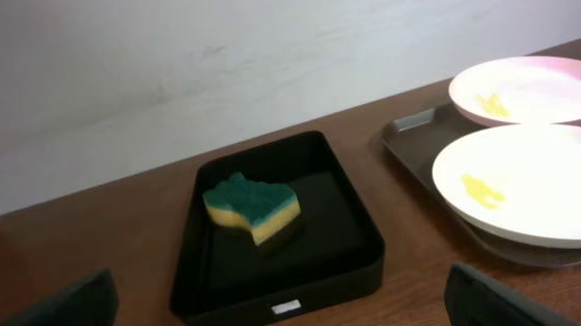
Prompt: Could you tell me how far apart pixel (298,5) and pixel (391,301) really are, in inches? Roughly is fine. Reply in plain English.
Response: Measured point to point, pixel (298,5) and pixel (391,301) are 18in apart.

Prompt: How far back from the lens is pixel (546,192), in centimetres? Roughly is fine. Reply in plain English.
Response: The camera sees pixel (546,192) at a depth of 33cm.

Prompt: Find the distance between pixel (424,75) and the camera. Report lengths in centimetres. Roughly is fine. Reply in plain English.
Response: The z-distance from the camera to pixel (424,75) is 62cm.

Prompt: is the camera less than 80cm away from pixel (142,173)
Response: Yes

